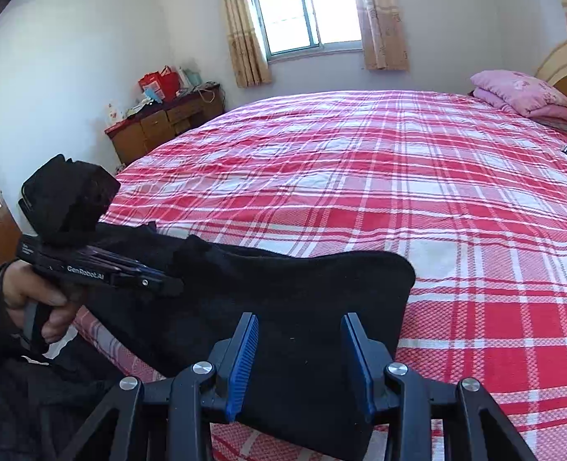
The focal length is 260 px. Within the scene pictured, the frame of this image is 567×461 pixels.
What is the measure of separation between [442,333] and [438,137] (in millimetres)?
497

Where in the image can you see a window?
(303, 8)

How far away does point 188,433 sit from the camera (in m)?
0.044

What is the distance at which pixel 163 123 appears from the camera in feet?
6.246

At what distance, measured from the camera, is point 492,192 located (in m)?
0.268

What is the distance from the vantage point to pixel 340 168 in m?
0.408

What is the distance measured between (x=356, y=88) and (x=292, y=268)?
89.70 inches

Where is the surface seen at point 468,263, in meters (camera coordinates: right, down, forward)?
(0.152, 0.025, 0.170)

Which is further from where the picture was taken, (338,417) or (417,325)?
(417,325)

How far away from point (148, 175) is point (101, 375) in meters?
0.571

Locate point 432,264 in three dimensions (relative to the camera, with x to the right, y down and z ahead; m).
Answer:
(0.122, 0.026, 0.184)

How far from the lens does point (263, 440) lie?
0.386 ft

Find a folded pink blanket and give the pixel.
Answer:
[527, 95]

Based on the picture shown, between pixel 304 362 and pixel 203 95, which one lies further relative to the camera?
pixel 203 95

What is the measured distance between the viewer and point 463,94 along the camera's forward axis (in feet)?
4.964

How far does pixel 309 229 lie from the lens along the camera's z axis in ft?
0.941

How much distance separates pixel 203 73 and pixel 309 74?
1234 mm

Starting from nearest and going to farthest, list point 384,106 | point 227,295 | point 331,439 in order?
point 331,439 → point 227,295 → point 384,106

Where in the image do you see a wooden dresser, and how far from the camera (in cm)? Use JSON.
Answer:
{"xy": [162, 124], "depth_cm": 189.8}

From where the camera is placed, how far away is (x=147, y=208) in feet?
1.513
